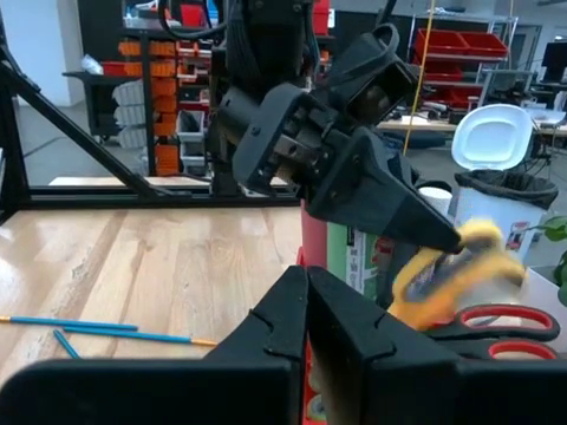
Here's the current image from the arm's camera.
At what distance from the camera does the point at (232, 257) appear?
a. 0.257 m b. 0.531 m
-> b.
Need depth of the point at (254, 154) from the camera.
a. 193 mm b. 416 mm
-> a.
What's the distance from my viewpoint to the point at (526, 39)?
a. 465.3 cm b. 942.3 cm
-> a.
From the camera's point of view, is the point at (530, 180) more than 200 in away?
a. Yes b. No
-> b.
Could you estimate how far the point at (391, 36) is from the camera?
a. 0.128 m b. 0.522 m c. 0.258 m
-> c.
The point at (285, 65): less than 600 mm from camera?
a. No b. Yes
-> b.
